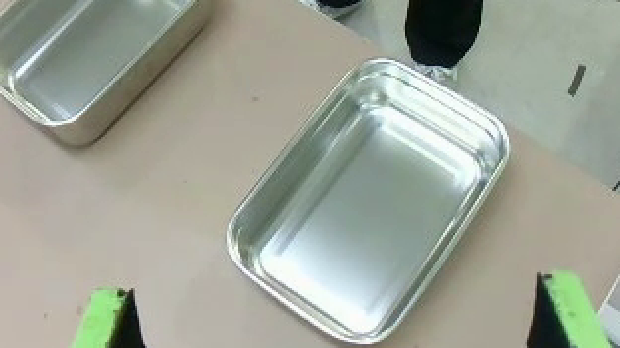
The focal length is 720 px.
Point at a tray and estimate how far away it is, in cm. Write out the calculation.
Pixel: (358, 215)
Opposite edges: (291, 141), (448, 253)
Apparent size = √((448 − 291)² + (253 − 141)²) = 193 px
Physical size ≈ 13.0 cm
Depth = focal length × physical size / apparent size = 720 × 13.0 / 193 = 48.5 cm
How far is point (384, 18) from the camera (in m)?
1.655
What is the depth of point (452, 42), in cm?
146.9
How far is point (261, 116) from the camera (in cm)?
55.3
